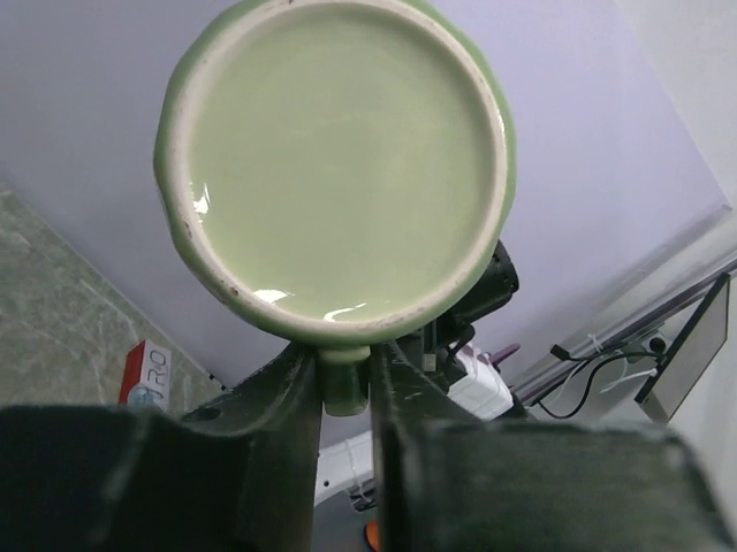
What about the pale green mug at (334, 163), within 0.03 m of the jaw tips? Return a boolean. False
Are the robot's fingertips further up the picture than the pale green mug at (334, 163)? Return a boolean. False
